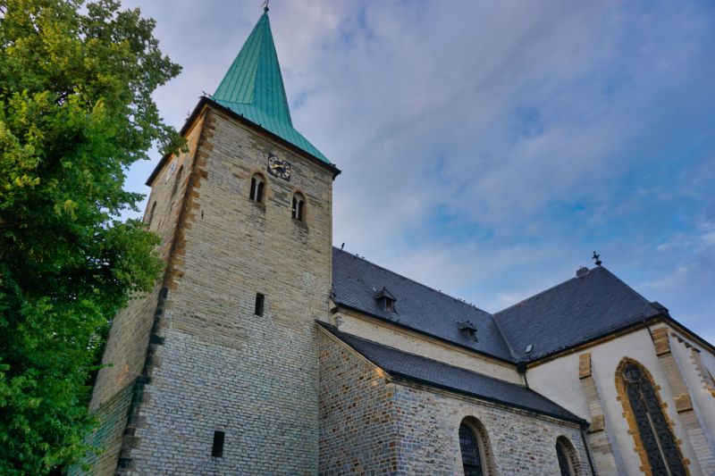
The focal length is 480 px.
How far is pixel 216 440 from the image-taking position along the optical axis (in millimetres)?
10695

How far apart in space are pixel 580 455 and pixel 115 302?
45.8 ft

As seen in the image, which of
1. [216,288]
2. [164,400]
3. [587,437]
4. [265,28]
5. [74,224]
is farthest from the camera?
[265,28]

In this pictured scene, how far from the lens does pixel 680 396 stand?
14.9 metres

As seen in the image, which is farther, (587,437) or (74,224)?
(587,437)

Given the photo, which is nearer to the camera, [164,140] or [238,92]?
[164,140]

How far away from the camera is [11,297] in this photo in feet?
24.4

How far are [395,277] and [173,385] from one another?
11787 mm

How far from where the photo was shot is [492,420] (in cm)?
1267

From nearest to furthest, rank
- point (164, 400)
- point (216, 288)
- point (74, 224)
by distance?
point (74, 224), point (164, 400), point (216, 288)

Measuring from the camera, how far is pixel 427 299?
2064 cm

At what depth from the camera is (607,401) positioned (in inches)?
657

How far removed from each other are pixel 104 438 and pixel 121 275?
4813mm

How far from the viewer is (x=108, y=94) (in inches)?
354

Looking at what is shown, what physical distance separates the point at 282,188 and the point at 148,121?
20.0 ft

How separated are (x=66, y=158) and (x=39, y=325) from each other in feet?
8.59

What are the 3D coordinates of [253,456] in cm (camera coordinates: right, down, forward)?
(-238, 501, 1100)

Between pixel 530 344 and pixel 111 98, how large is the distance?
60.5ft

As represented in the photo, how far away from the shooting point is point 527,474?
12.5 m

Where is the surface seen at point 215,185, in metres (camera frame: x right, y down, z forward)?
(-4.19, -1.56, 14.21)

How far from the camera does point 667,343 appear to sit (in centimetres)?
1580

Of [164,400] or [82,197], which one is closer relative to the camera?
[82,197]

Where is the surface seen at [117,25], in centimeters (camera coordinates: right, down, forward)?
(-537, -476, 1077)
